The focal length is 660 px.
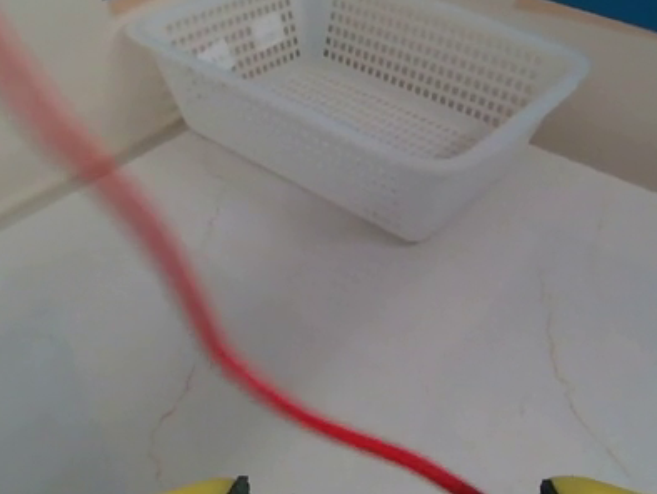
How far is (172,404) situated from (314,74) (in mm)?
446

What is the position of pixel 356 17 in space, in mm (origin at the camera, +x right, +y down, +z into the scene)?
(31, -248, 715)

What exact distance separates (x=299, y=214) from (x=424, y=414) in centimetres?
21.8

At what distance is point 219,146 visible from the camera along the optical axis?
0.636m

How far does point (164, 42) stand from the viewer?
0.563m

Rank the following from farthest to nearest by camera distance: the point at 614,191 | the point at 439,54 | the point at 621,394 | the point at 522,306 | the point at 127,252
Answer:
the point at 439,54, the point at 614,191, the point at 127,252, the point at 522,306, the point at 621,394

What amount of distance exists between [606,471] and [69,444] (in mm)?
318

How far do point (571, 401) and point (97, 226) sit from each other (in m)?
0.383

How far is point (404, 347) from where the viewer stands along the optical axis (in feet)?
1.476

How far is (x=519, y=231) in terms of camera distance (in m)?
0.552

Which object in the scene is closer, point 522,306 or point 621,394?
point 621,394

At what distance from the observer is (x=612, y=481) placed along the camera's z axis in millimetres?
373

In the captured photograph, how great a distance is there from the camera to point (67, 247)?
520mm

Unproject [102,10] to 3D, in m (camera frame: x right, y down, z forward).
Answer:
(-0.189, -0.198, 0.573)

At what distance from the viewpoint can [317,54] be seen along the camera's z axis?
755 millimetres

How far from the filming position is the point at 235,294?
0.486m

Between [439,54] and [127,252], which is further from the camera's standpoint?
[439,54]

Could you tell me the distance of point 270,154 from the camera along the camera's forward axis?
57.6 centimetres

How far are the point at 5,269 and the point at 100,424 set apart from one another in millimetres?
168

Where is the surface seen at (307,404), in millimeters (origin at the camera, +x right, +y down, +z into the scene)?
(-13, 99, 413)

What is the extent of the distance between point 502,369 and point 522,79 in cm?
31.2

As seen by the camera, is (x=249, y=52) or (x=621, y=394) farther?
(x=249, y=52)

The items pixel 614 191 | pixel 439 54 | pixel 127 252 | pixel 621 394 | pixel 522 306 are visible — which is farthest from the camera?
pixel 439 54
